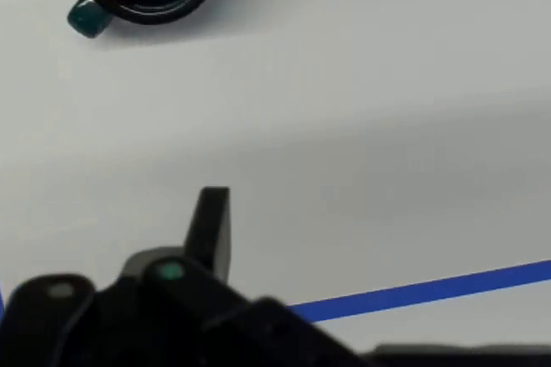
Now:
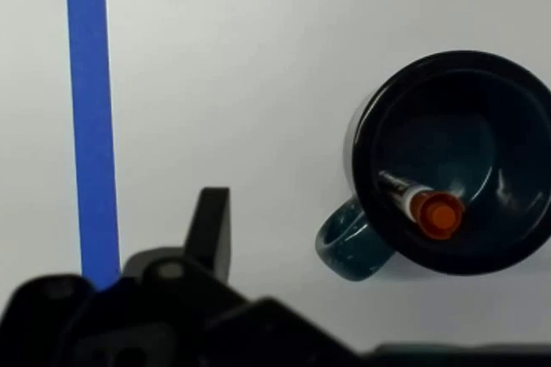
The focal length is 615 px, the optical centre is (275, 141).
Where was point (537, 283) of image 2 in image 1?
[246, 40]
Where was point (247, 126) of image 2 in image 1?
out of view
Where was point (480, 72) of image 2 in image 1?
out of view
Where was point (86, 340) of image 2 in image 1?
on the gripper
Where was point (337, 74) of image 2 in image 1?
out of view
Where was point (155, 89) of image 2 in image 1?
out of view
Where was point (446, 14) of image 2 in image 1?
out of view
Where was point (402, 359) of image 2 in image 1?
on the gripper
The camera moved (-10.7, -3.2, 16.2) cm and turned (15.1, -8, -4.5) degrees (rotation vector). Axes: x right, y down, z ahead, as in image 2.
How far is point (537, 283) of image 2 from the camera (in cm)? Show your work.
Same point in image 1: (246, 40)
Lens distortion: small
With the camera's turn undone = (246, 40) rotated by (-15.1, 8, 4.5) degrees = (334, 205)
Shift in x = 334 - 537 = -203 px
Pixels from centre = 334 - 275 = 59 px
Depth = (focal length · move right - pixels from centre · move ahead) / shift = (615 · (-10.7) - 59 · 16.2) / (-203) = (-6580.5 - 955.8) / (-203) = -7536.3 / (-203) = 37.1 cm
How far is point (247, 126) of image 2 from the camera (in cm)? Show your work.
Same point in image 1: out of view, so can't triangulate
Depth by eye ≈ 37.6 cm
